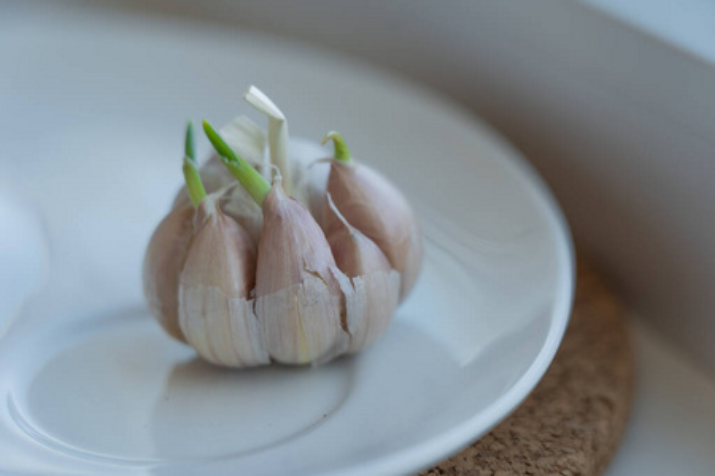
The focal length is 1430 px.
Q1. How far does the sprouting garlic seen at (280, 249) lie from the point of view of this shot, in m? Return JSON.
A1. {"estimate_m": 0.247}

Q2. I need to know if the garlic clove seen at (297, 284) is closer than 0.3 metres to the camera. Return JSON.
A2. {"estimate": true}

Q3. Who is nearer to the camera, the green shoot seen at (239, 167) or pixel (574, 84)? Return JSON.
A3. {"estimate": "green shoot seen at (239, 167)"}

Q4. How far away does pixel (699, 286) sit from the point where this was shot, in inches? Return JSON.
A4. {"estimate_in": 11.6}

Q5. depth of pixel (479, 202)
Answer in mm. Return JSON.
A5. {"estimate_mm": 305}

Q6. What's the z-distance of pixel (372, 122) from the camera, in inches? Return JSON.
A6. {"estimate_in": 12.9}

